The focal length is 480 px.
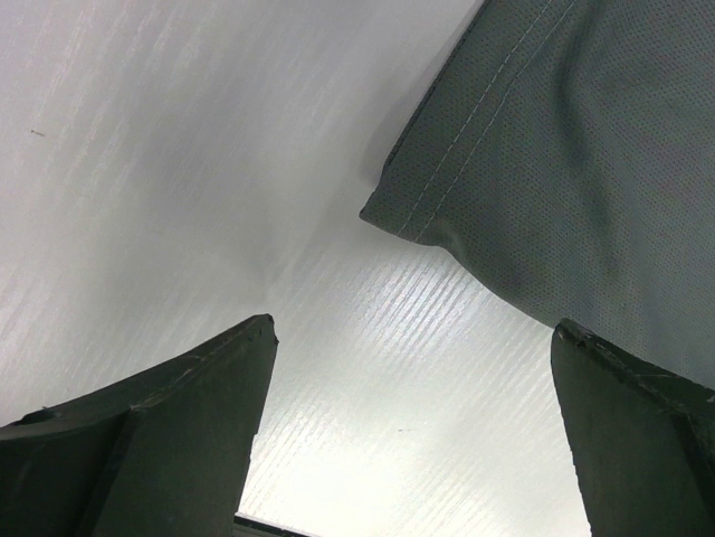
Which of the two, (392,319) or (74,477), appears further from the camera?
(392,319)

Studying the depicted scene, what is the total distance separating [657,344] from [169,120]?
0.646ft

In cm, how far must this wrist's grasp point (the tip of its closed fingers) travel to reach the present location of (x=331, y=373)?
4.5

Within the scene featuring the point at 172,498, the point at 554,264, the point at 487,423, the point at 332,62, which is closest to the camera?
the point at 172,498

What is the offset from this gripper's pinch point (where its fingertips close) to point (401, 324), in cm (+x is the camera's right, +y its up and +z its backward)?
(0.0, -0.1, -2.6)

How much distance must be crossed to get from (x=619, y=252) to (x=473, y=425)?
0.299 feet

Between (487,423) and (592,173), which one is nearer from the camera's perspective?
(592,173)

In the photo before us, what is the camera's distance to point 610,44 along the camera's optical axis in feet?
0.455

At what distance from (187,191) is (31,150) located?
0.132ft

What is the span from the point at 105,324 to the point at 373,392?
9.4cm

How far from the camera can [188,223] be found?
0.498ft

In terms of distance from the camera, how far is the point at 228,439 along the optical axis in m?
0.119

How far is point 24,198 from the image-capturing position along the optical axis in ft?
0.477

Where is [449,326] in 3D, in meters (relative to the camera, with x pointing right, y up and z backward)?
(0.034, -0.021, -0.176)

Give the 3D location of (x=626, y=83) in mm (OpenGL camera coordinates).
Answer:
(85, 59, -144)

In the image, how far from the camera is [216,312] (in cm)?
16.5

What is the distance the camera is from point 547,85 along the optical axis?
0.142 meters

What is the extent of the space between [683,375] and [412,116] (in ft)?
0.540

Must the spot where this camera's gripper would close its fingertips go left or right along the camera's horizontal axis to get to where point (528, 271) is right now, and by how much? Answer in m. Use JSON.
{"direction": "right", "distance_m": 0.046}

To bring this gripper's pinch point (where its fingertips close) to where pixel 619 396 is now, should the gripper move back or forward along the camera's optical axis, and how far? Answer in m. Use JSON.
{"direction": "back", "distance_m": 0.055}

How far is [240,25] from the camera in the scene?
13.1 centimetres

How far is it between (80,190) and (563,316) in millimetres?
165

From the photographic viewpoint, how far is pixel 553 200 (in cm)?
15.8

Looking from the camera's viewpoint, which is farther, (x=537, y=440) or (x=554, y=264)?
(x=537, y=440)

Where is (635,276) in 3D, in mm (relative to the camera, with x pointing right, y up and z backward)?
(106, -3, -174)

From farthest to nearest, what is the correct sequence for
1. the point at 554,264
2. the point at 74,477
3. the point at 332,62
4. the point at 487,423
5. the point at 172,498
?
the point at 487,423 > the point at 554,264 > the point at 332,62 > the point at 172,498 > the point at 74,477

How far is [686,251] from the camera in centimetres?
17.1
